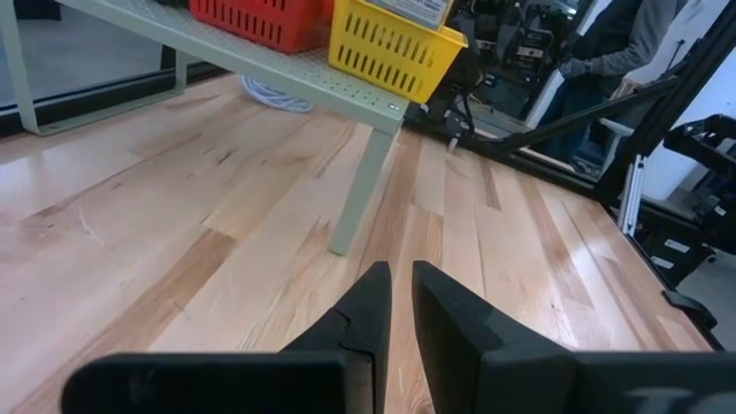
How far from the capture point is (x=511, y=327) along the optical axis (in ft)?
0.22

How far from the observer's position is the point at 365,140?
58.3 cm

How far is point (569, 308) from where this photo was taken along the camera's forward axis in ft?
1.25

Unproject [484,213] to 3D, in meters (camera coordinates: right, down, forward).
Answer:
(0.155, 0.004, 0.507)

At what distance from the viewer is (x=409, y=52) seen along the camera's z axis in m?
0.29

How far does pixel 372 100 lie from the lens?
0.28 metres

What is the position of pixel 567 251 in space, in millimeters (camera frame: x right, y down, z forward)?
(263, 54, 495)

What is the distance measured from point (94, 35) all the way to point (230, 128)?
369.6cm

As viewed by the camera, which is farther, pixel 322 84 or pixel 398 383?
pixel 322 84

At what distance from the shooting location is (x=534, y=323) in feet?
1.13

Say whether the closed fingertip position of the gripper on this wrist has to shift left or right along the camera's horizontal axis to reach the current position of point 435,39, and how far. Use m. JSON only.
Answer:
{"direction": "right", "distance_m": 0.039}

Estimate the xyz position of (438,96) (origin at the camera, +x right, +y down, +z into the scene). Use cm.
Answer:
(12.5, -21.0, 68.1)

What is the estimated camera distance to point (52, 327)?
20.2 centimetres

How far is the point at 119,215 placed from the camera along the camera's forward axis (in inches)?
11.30

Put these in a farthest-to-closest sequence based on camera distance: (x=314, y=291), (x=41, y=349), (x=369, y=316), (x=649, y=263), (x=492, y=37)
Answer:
(x=649, y=263), (x=492, y=37), (x=314, y=291), (x=41, y=349), (x=369, y=316)

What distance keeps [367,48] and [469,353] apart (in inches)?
11.13

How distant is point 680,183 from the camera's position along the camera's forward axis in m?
3.95

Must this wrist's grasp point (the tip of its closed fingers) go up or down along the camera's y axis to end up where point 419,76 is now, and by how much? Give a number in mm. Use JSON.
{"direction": "up", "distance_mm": 128}

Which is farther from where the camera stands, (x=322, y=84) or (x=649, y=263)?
(x=649, y=263)

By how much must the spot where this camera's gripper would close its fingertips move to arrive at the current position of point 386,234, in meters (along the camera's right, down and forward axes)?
(0.007, 0.005, 0.279)

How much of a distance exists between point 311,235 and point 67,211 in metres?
0.19

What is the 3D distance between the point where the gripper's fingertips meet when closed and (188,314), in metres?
0.18

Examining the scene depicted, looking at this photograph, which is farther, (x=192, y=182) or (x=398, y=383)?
(x=192, y=182)

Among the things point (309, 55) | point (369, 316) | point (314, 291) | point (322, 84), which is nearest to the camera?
point (369, 316)

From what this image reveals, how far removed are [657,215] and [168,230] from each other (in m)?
0.82

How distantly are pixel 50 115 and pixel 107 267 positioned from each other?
0.21m

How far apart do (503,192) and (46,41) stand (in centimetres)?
355.0
